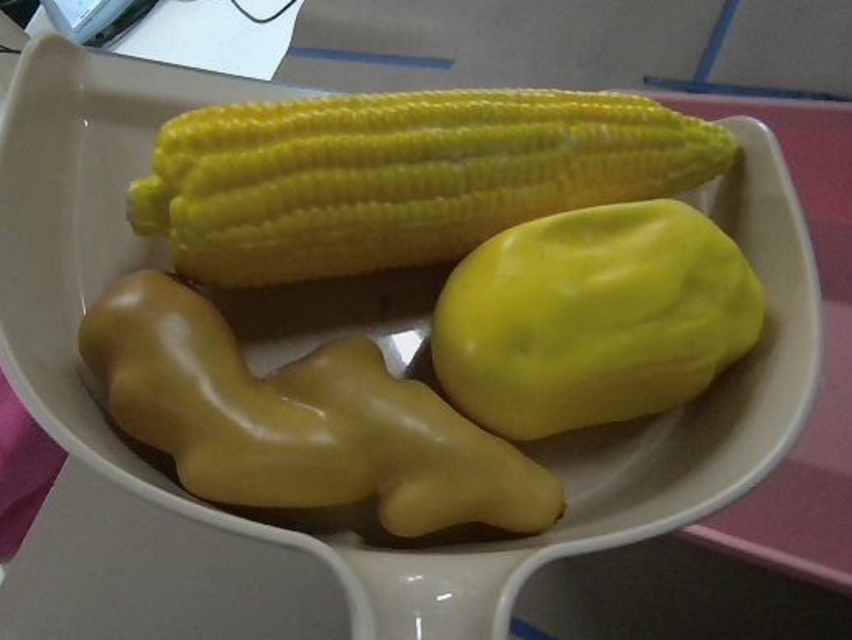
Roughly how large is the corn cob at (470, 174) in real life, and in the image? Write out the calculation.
True size ≈ 17.3 cm
Edges: (130, 204), (735, 152)
Size in pixels = √((735 - 130)² + (204 - 152)²) = 607 px
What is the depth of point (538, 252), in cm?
19.6
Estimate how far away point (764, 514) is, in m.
0.428
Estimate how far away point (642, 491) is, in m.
0.207
